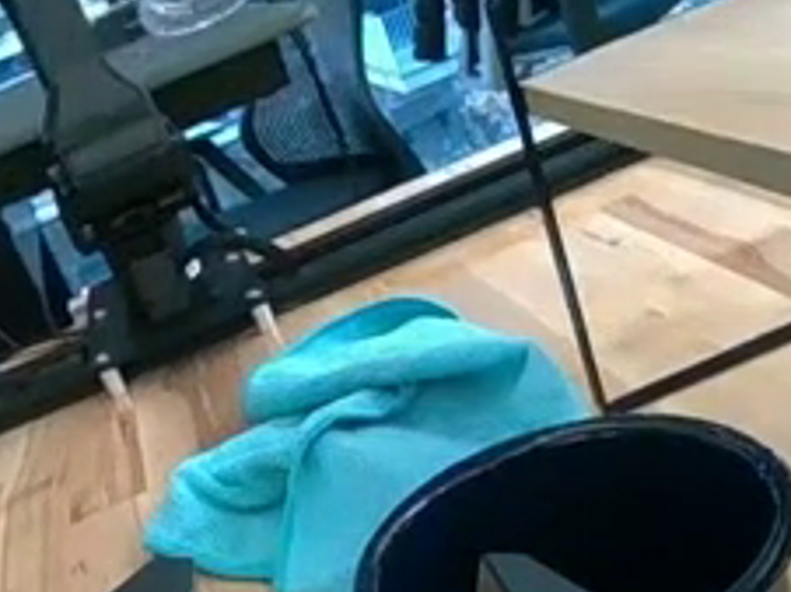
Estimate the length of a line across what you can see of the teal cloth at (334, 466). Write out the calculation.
Real size ≈ 16.4 cm
Opposite edges: (215, 572), (491, 329)
Apparent size = √((491 - 215)² + (572 - 329)²) = 368 px
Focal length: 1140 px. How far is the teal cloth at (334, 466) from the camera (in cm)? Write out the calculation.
Depth = focal length × real size / apparent size = 1140 × 16.4 / 368 = 50.8 cm
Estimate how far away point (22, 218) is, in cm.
109.6
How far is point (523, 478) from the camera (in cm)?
30.7
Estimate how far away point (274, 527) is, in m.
0.497
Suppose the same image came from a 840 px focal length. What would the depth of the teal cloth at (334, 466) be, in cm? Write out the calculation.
Depth = focal length × real size / apparent size = 840 × 16.4 / 368 = 37.4 cm
